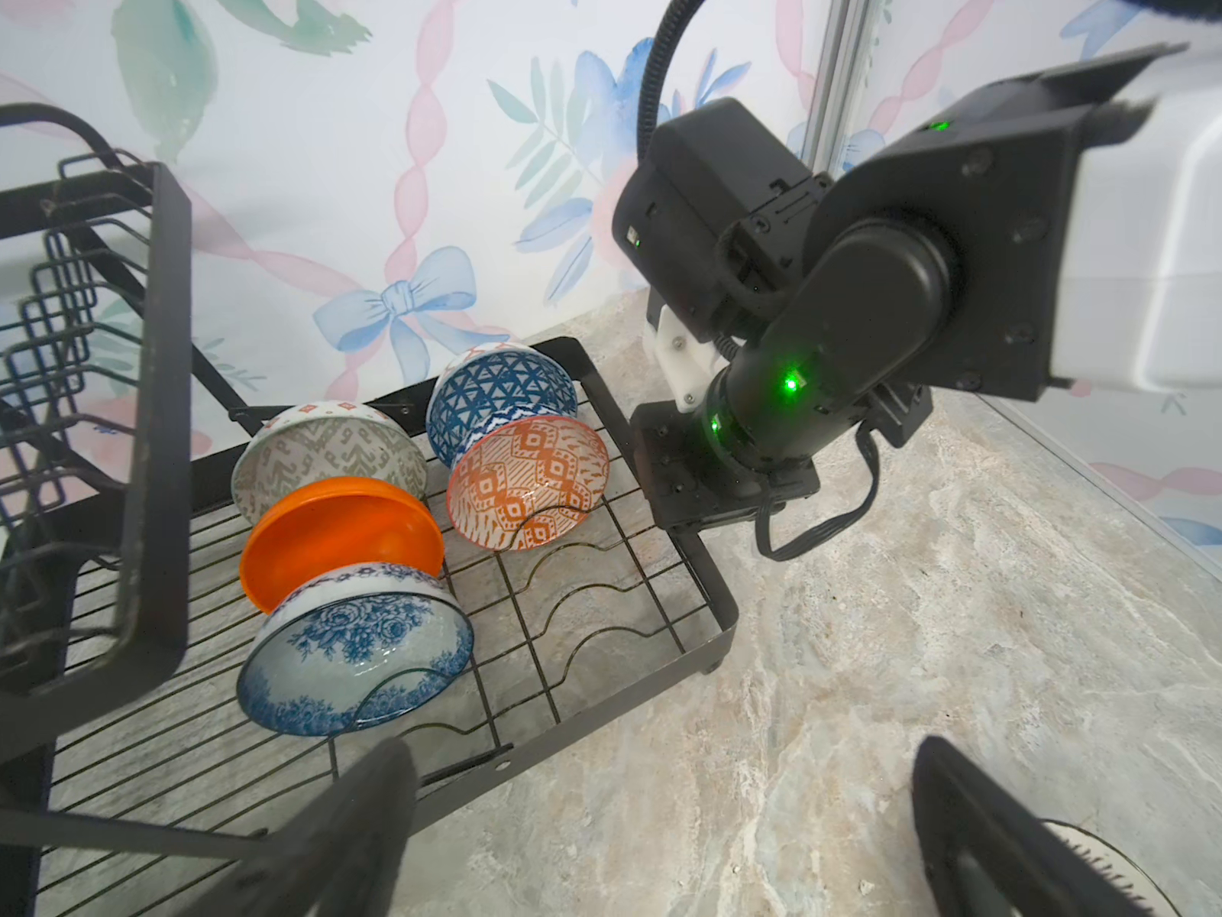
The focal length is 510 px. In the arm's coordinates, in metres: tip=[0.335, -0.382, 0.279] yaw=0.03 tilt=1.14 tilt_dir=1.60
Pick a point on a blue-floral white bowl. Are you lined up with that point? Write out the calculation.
Blue-floral white bowl: at (362, 644)
Going straight down, the gripper lands at: (656, 866)
Offset right in the image ≈ -0.195 m
Offset up in the image ≈ 0.112 m
Image right, in the arm's axes = (cos(yaw), sin(yaw)) = (cos(0.03), sin(0.03)) = (1.000, 0.030)
Image up, in the arm's axes = (-sin(yaw), cos(yaw)) = (-0.030, 1.000)
Move = offset right · image right + offset up · image up = -0.195 · (1.000, 0.030) + 0.112 · (-0.030, 1.000) = (-0.198, 0.106) m
Goal = tip + move = (0.335, -0.382) + (-0.198, 0.106) = (0.137, -0.276) m
Length of the move = √((-0.198)² + 0.106²) = 0.225 m
Lined up (within 0.02 m)? 0.225 ≥ 0.02, so no
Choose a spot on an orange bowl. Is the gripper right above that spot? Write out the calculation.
Orange bowl: at (347, 520)
Going straight down, the gripper lands at: (656, 866)
Offset right in the image ≈ -0.195 m
Offset up in the image ≈ 0.162 m
Image right, in the arm's axes = (cos(yaw), sin(yaw)) = (cos(0.03), sin(0.03)) = (1.000, 0.030)
Image up, in the arm's axes = (-sin(yaw), cos(yaw)) = (-0.030, 1.000)
Move = offset right · image right + offset up · image up = -0.195 · (1.000, 0.030) + 0.162 · (-0.030, 1.000) = (-0.200, 0.156) m
Goal = tip + move = (0.335, -0.382) + (-0.200, 0.156) = (0.135, -0.226) m
Length of the move = √((-0.200)² + 0.156²) = 0.254 m
Lined up (within 0.02 m)? 0.254 ≥ 0.02, so no
